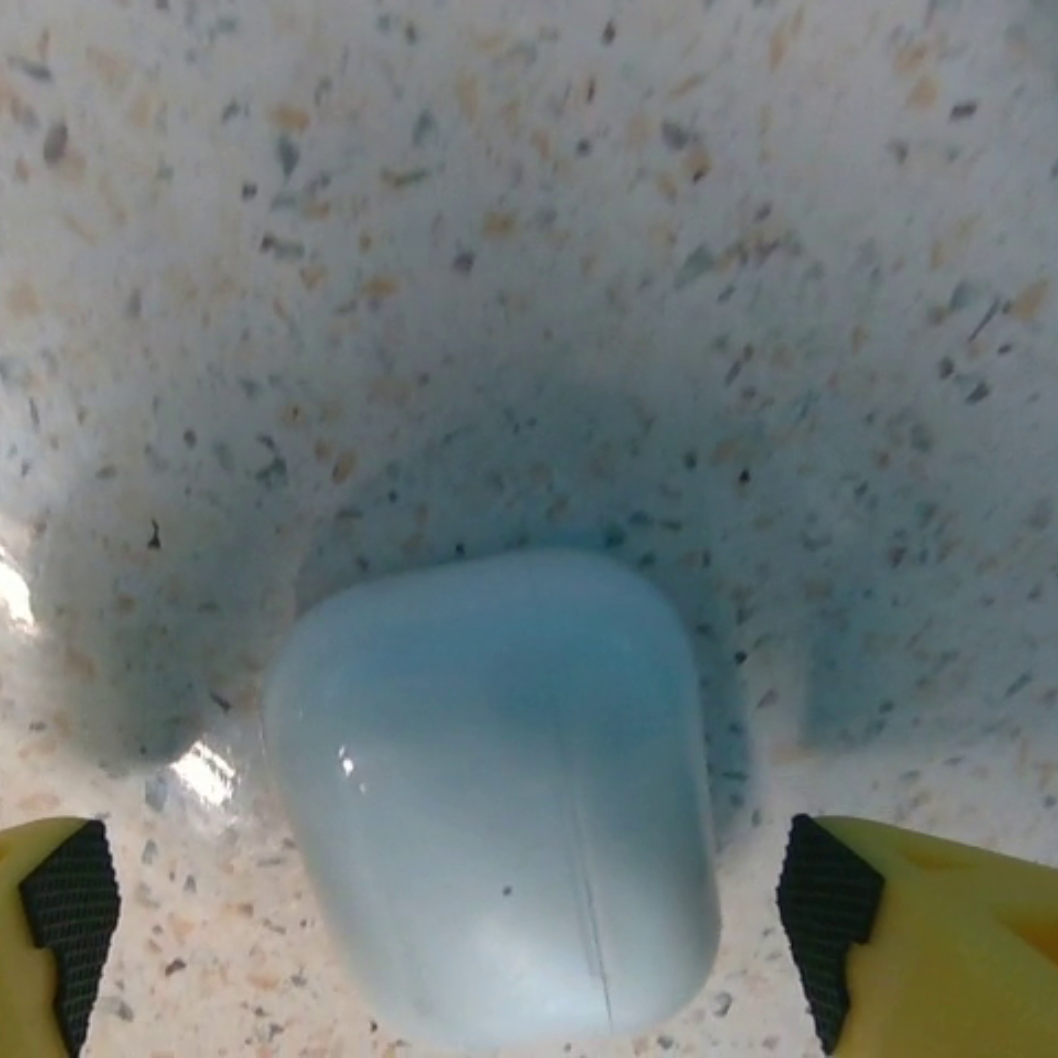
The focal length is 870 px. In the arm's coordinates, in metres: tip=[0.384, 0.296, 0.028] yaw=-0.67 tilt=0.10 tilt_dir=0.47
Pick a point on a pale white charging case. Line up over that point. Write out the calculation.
Pale white charging case: at (486, 796)
Spot straight below the gripper: (445, 858)
Gap right in the picture ≈ 0.004 m
Gap up in the picture ≈ 0.013 m
Picture right, in the arm's axes = (cos(yaw), sin(yaw)) = (cos(-0.67), sin(-0.67)) = (0.784, -0.621)
Picture up, in the arm's axes = (-sin(yaw), cos(yaw)) = (0.621, 0.784)
Move = gap right × picture right + gap up × picture up = 0.004 × (0.784, -0.621) + 0.013 × (0.621, 0.784) = (0.011, 0.008) m
Goal = tip + move = (0.384, 0.296) + (0.011, 0.008) = (0.395, 0.304) m
Distance to move = √(0.011² + 0.008²) = 0.014 m
Lined up already (within 0.02 m)? 0.014 < 0.02, so yes
